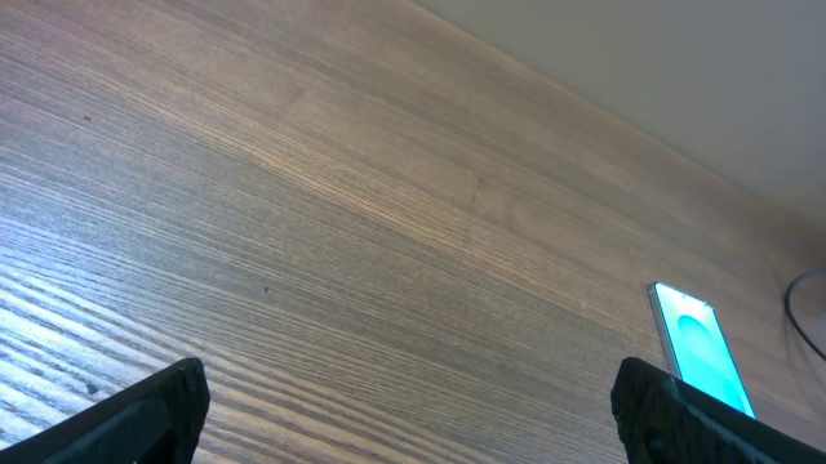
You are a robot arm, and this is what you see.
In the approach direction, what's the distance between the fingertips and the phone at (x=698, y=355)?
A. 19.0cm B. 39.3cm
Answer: A.
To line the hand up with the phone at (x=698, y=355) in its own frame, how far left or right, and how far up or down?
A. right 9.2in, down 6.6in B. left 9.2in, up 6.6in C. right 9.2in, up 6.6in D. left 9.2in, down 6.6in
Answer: A.
